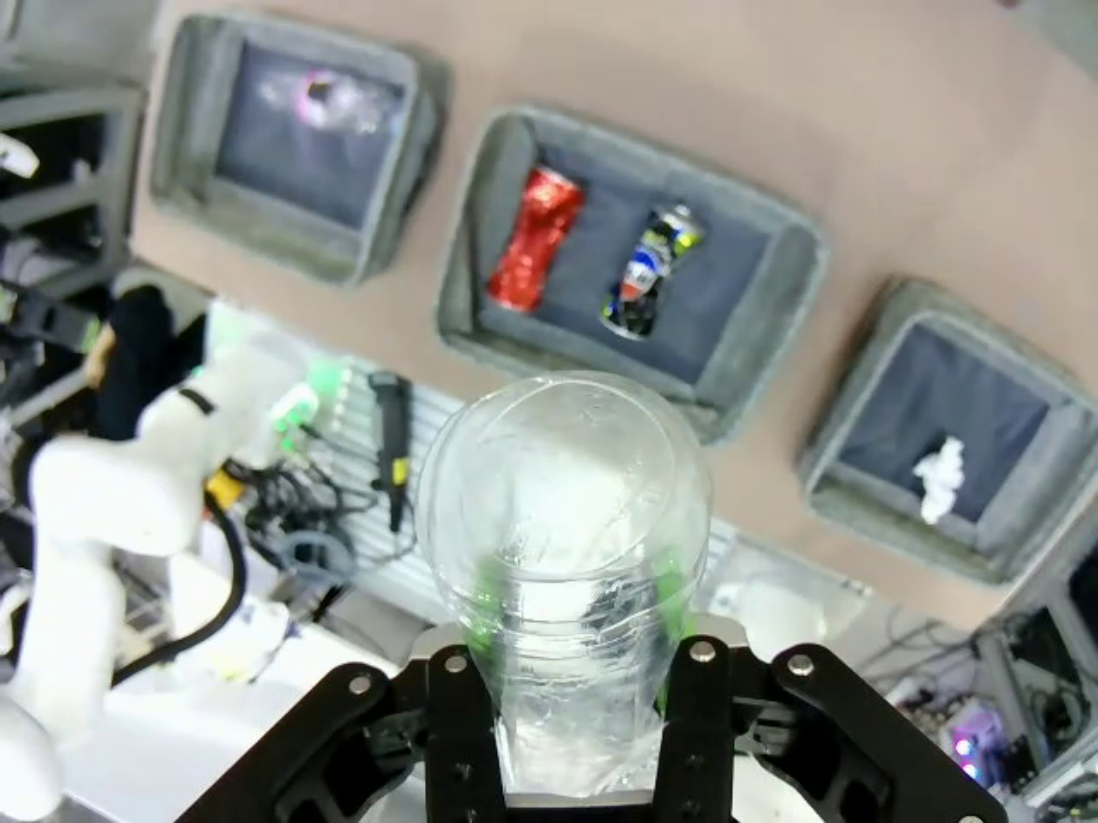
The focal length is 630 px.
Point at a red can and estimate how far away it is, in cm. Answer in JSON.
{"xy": [551, 206], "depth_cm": 49.4}
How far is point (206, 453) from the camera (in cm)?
67.9
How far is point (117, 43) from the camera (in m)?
1.283
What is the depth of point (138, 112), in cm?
139.7
